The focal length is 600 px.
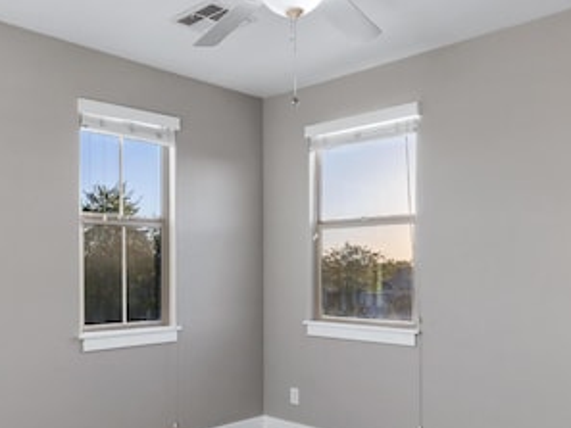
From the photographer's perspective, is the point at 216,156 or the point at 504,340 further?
the point at 216,156

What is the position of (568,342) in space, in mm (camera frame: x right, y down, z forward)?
(1500, 704, 3370)

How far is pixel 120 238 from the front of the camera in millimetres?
3914

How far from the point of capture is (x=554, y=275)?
345 centimetres

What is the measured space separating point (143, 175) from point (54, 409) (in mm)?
1641

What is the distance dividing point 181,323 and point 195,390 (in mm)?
511

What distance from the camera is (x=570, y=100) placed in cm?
346

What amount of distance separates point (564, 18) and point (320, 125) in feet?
5.38

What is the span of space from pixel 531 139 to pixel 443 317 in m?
1.15

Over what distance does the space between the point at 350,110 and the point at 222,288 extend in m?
1.59

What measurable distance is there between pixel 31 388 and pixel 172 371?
1.05 meters

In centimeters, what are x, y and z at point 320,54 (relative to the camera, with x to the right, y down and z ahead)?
(20, -100, 401)

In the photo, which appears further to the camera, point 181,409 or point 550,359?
point 181,409

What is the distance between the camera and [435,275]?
3.89 metres

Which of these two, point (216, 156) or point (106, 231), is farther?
point (216, 156)

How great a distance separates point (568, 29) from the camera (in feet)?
11.4

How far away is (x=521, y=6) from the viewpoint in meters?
3.41

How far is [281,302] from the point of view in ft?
15.4

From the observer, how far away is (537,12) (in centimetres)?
350

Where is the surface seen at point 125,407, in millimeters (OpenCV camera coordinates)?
(-1042, 1265, 3751)

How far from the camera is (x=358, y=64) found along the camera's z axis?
422cm
